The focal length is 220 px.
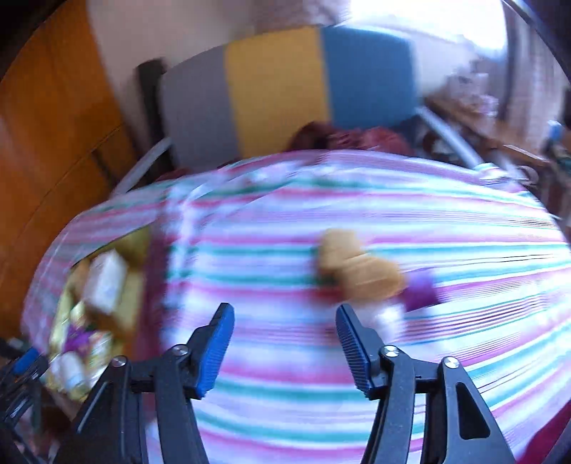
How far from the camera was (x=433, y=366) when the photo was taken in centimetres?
6.4

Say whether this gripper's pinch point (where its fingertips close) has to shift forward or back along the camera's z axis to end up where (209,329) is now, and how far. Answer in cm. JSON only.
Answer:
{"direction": "back", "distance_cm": 3.9}

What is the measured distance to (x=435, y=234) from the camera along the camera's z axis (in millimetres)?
274

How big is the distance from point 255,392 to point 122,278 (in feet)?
0.98

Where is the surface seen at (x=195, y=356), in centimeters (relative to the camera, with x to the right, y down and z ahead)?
(-3.4, 4.1, 7.2)

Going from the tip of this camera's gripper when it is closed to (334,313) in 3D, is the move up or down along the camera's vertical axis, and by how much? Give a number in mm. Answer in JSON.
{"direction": "down", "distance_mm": 35}

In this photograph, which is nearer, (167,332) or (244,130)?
(167,332)

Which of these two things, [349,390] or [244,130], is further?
[244,130]

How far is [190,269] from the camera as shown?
0.29m

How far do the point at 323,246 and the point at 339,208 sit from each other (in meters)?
0.10

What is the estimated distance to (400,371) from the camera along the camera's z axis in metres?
0.06

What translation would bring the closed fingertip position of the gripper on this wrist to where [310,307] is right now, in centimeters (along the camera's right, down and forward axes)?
(2.9, 2.9, 11.2)

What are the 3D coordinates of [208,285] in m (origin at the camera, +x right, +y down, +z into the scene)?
(-0.100, 0.047, 0.275)

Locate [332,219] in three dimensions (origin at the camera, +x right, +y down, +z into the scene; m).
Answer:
(0.072, -0.044, 0.319)

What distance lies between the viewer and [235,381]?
196mm

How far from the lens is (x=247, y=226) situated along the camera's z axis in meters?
0.33

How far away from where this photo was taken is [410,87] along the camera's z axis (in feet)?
1.85

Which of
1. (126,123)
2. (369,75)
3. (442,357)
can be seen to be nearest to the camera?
(442,357)

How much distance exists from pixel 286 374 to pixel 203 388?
158 millimetres

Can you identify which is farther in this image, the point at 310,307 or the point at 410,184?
the point at 410,184

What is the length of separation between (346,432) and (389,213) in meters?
0.30

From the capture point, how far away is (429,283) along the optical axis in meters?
0.20

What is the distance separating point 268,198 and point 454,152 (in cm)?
57.4

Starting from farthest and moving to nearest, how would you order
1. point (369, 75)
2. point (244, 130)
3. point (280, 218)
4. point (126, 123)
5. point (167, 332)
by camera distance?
point (126, 123) > point (244, 130) > point (369, 75) > point (280, 218) > point (167, 332)

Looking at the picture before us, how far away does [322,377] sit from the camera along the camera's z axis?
190 millimetres

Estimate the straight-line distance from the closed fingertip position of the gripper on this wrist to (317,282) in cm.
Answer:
13.6

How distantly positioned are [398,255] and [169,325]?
313 mm
